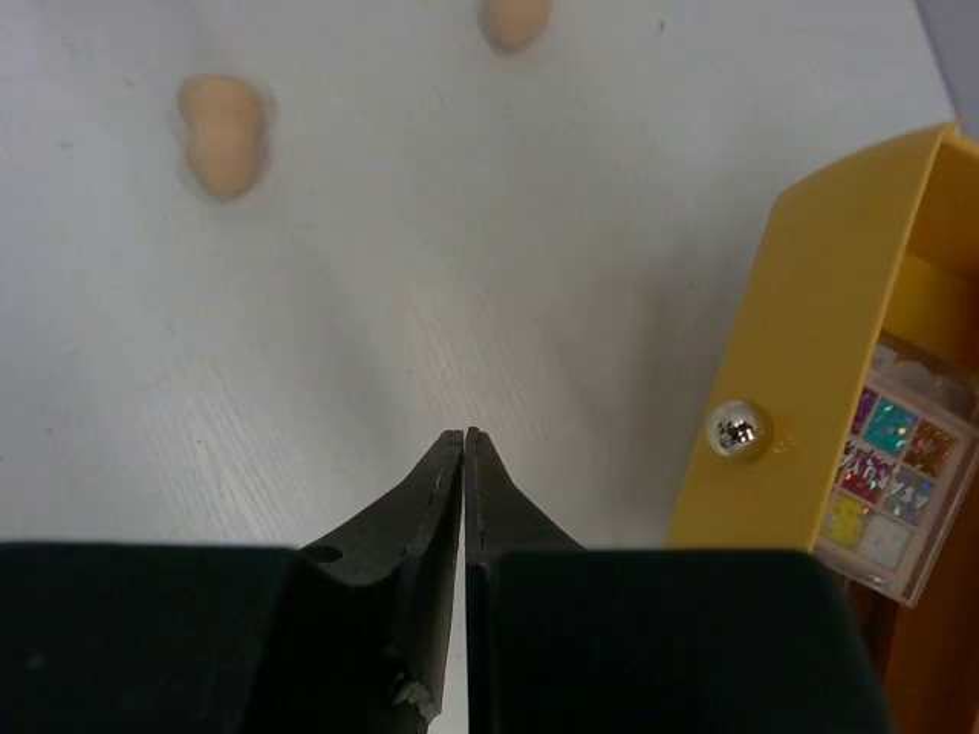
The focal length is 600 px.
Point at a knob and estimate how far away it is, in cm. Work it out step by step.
Position in the image: (739, 427)
Opposite edges: (733, 458), (745, 401)
Apparent span = √((745 − 733)² + (458 − 401)²) = 58 px
Actual span ≈ 2.1 cm
Distance from the camera = focal length × actual span / apparent span = 600 × 2.1 / 58 = 21.7 cm
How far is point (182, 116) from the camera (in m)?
0.288
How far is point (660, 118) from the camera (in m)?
0.351
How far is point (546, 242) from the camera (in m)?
0.341
